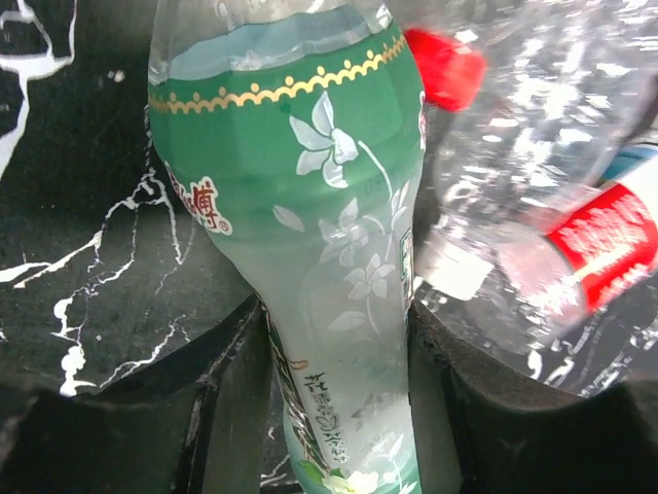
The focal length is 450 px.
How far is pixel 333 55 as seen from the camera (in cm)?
8.3

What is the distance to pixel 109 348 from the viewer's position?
193 mm

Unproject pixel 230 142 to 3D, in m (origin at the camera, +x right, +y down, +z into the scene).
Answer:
(-0.018, -0.019, 0.083)

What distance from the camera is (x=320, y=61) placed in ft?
0.270

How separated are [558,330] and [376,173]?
0.171m

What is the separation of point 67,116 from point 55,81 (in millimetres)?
11

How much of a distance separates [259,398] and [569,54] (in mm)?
221

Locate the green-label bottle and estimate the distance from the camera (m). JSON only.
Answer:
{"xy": [330, 206], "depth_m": 0.089}

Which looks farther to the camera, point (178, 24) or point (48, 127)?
point (48, 127)

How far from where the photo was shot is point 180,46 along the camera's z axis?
8.5 cm

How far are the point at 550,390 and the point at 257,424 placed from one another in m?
0.074

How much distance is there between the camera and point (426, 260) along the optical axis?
0.656 ft

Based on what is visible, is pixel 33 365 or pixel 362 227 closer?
pixel 362 227

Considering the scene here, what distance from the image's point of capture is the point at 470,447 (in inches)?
2.55

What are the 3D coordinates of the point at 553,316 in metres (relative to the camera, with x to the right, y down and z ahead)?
(0.107, 0.033, 0.206)

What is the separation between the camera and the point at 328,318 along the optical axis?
107mm

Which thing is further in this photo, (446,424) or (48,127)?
(48,127)

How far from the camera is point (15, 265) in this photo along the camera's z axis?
16.4 cm
